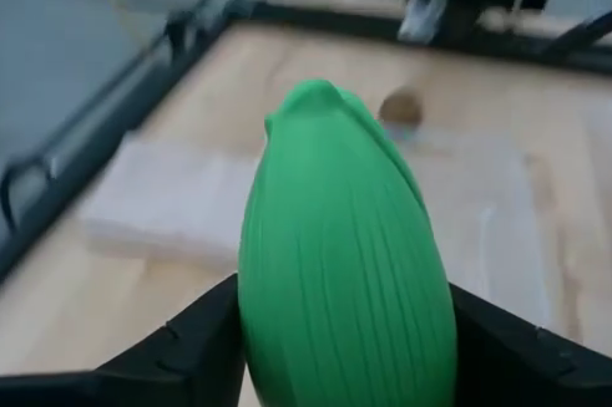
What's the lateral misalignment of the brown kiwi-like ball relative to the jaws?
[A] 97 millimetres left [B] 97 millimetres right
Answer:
B
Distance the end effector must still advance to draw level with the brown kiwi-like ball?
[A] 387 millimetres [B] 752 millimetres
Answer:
A
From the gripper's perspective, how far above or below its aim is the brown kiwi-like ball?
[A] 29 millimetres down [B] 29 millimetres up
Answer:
B
